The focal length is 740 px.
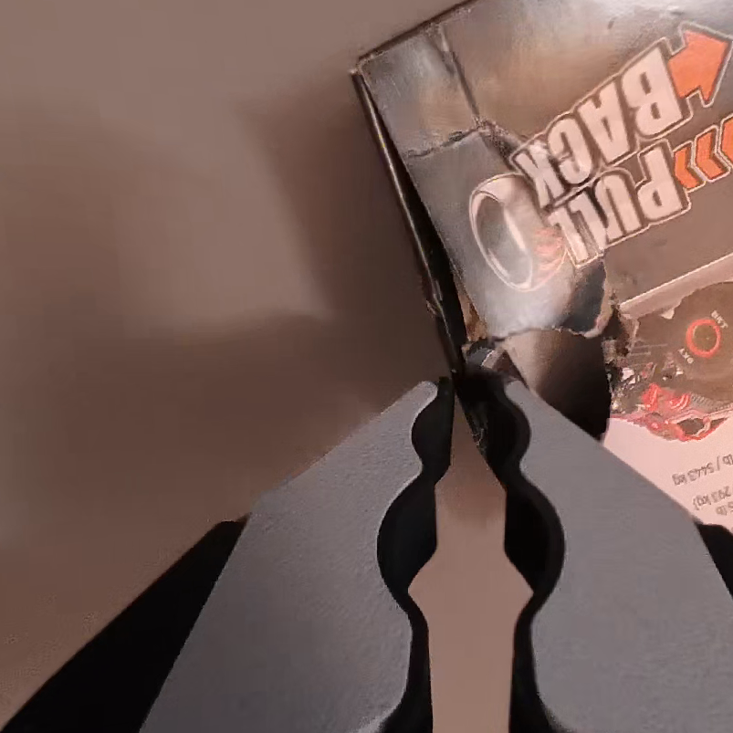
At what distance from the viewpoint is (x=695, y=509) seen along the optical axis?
0.149 m

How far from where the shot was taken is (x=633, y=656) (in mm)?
70

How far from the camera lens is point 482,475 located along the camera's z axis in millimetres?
246

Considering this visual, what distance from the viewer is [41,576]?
264 mm

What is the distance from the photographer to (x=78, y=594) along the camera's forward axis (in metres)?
0.265

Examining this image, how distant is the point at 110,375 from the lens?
24.2 centimetres

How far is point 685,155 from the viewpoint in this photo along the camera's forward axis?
0.431 feet
